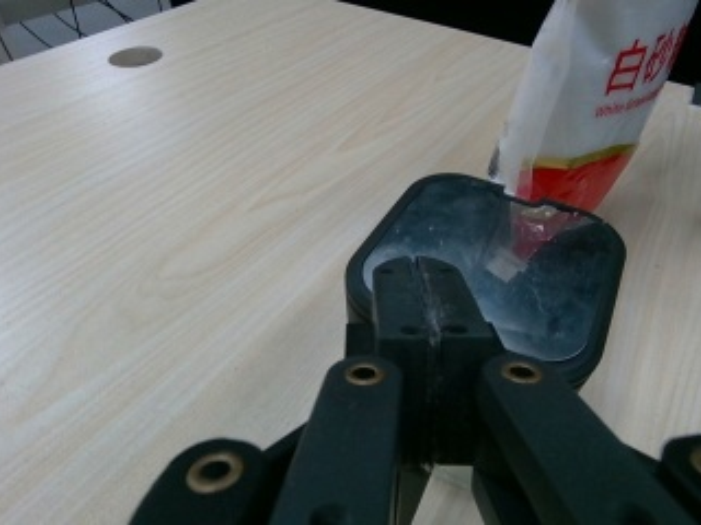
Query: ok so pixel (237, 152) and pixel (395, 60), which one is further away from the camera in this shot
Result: pixel (395, 60)
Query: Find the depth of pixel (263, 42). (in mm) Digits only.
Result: 483
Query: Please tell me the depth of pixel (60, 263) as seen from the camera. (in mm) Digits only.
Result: 265
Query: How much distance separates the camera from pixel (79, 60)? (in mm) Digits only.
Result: 449
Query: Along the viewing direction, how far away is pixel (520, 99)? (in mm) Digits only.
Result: 214
